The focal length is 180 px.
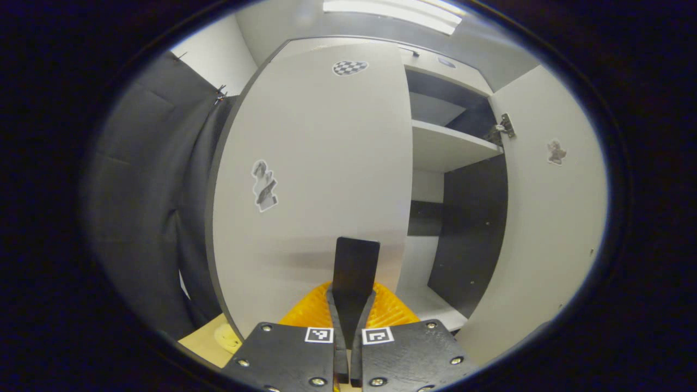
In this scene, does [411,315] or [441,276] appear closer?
[411,315]

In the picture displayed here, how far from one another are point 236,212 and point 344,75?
25.9 centimetres

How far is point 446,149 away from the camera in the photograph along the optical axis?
0.983 ft

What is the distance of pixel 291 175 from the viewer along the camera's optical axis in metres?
0.18

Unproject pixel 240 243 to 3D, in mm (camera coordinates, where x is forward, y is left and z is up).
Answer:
(178, 130, -63)

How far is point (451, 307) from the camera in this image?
0.32 metres

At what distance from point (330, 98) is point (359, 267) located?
22.0 centimetres

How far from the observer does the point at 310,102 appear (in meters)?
0.19

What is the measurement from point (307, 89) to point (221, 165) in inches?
6.46

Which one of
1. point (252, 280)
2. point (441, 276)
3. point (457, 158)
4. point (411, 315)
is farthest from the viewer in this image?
point (441, 276)

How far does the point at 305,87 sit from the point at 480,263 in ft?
1.65

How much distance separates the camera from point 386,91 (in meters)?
0.20

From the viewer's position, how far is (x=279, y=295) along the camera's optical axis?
0.18m

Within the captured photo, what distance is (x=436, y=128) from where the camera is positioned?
229 millimetres

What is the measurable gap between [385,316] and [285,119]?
24.4cm

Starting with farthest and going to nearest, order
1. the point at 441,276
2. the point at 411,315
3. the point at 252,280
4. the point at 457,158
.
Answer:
the point at 441,276, the point at 457,158, the point at 252,280, the point at 411,315

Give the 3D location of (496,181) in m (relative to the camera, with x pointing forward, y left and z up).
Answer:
(0.264, -0.314, 0.040)

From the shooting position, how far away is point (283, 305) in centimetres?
18.0

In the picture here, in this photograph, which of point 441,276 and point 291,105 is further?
point 441,276

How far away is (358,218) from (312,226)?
5.1 cm

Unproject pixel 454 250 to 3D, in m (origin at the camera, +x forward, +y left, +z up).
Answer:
(0.389, -0.292, -0.162)

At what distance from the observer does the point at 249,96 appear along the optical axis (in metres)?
0.18

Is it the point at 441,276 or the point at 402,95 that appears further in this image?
the point at 441,276
